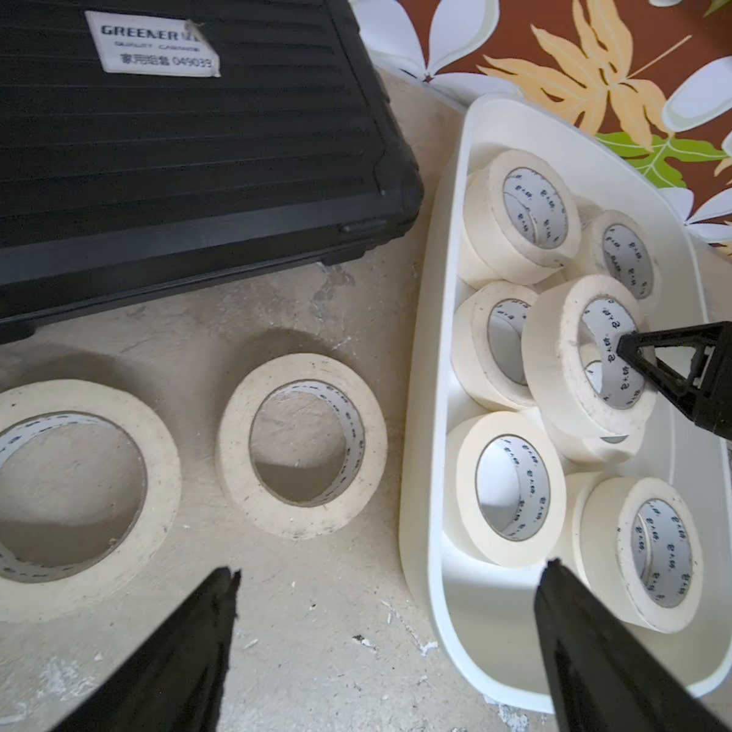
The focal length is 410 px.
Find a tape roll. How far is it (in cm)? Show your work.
Position in the image: (3, 588)
Opposite edges: (6, 391), (78, 607)
Size in the image = sqrt((78 - 6)^2 + (607 - 391)^2) = 228 px
Physical size ≈ 11.1 cm
Distance from the camera = focal length * physical size / size in the image = 410 * 11.1 / 228 = 20.0 cm
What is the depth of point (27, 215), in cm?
20.5
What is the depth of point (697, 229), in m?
0.707
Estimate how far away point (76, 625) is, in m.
0.233
